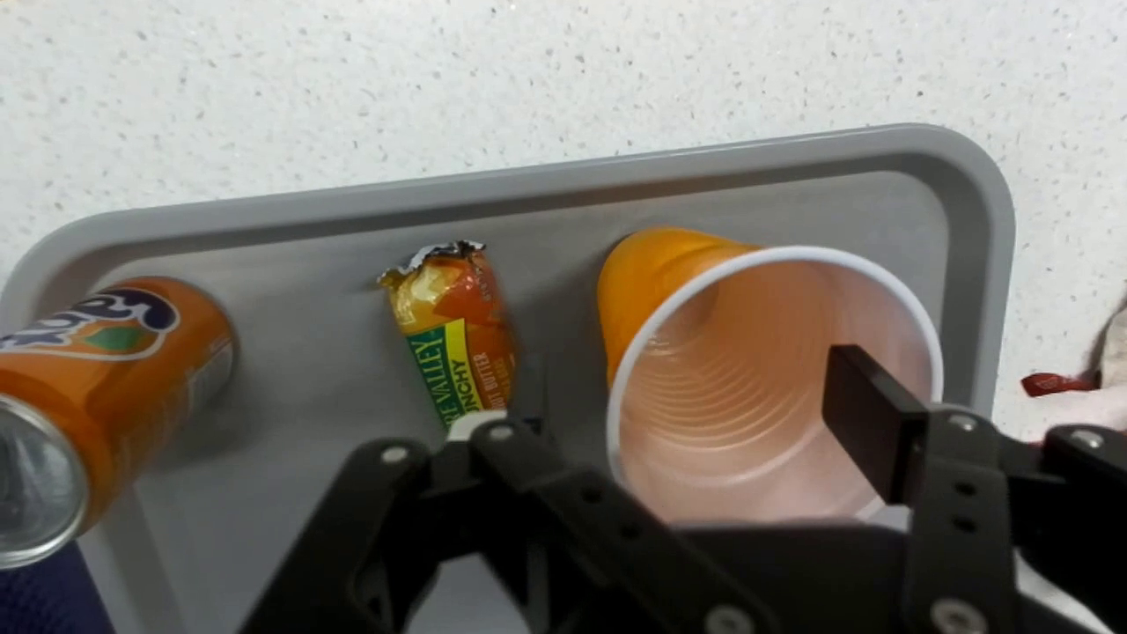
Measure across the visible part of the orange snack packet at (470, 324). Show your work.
Actual span ~ 3.9 cm
Endpoints: (410, 346), (504, 313)
Span in the image = sqrt((504 - 410)**2 + (346 - 313)**2) = 100 px
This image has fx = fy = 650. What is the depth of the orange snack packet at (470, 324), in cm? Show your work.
Distance from the camera = focal length * actual span / span in the image = 650 * 3.9 / 100 = 25.4 cm
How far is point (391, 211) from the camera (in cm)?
25.6
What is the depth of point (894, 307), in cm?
16.0
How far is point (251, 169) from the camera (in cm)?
25.4
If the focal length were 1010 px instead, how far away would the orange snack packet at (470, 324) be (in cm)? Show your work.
Distance from the camera = focal length * actual span / span in the image = 1010 * 3.9 / 100 = 39.4 cm
